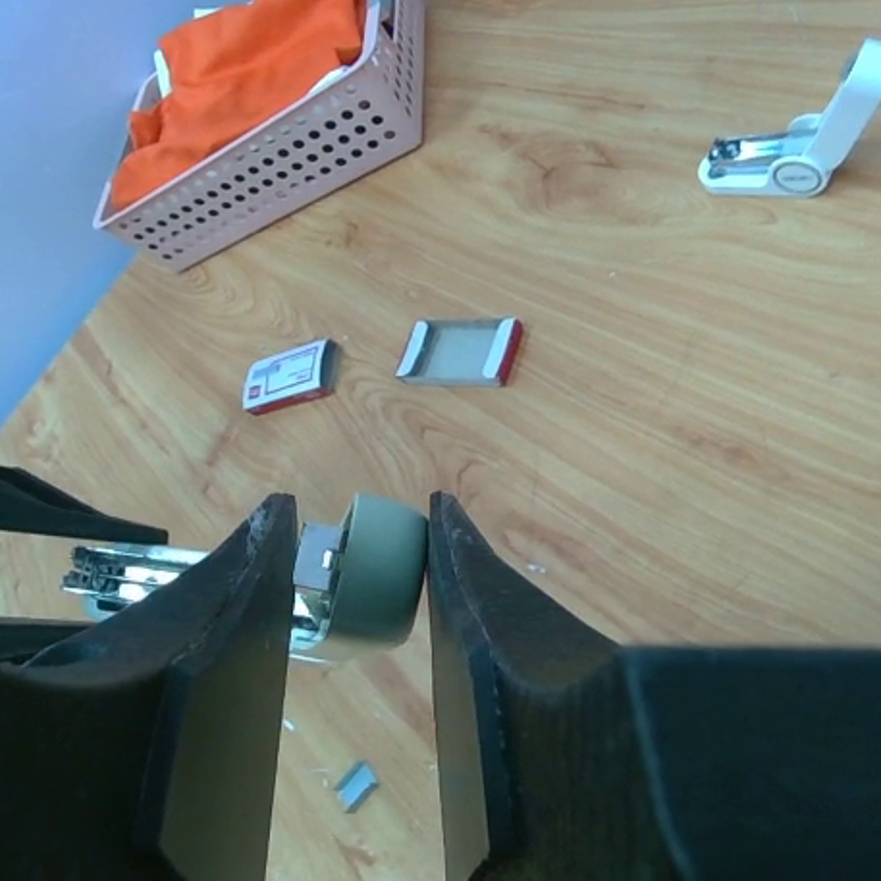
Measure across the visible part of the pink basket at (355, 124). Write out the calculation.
Physical size ~ 29.7 cm
Opposite edges: (152, 255), (423, 29)
Size in the image = sqrt((423 - 152)**2 + (255 - 29)**2) = 353 px
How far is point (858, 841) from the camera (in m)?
0.029
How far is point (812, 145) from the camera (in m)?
0.327
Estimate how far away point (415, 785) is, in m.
0.328
